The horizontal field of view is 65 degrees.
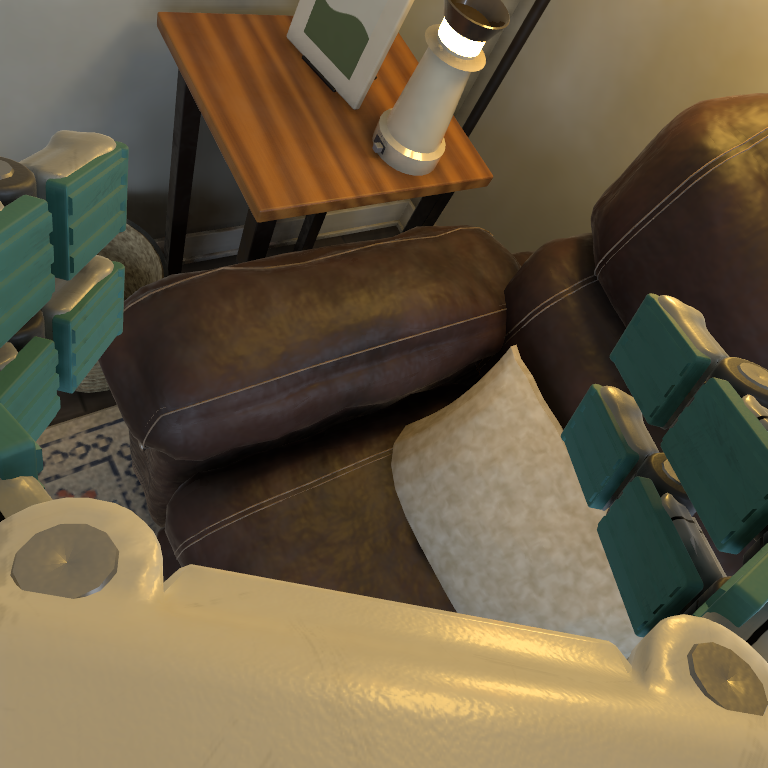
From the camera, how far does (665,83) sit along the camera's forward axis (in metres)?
1.055

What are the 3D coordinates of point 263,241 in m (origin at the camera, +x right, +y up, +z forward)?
(-0.181, 0.214, 0.903)

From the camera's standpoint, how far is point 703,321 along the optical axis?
0.137m

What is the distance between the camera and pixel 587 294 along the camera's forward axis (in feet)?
2.774

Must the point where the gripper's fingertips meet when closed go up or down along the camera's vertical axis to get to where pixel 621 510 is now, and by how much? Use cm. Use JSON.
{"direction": "down", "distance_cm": 4.6}

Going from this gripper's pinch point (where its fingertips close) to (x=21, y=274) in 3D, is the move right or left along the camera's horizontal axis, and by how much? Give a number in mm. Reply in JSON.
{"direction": "left", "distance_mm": 55}

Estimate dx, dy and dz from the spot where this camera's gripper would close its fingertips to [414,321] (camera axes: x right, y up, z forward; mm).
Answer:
(43, 67, 670)

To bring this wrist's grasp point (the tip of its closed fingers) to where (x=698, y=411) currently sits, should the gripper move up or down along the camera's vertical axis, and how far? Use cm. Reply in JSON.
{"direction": "down", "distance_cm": 2.3}

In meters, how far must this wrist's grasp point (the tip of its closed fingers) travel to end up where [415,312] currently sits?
0.678

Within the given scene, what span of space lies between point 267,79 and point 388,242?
1.006ft

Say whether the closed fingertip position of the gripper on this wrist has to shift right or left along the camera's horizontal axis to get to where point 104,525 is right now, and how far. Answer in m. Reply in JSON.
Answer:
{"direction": "left", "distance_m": 0.023}

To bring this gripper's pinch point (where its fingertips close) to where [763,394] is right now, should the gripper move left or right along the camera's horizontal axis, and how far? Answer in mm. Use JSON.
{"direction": "right", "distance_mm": 74}

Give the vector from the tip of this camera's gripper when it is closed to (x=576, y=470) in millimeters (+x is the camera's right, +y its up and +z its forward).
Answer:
(52, -41, 10)

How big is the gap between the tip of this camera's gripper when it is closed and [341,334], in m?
0.623

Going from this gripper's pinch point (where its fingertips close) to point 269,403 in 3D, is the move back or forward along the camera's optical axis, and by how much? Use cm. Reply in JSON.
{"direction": "forward", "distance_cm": 57.7}

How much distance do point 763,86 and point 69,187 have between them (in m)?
1.136

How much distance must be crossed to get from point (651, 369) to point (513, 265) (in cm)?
86.7

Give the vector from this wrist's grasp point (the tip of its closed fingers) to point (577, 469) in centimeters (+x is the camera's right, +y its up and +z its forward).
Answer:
(5.2, -4.0, 0.8)

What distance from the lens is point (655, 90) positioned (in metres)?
1.073

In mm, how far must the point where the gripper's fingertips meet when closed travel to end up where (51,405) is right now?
74
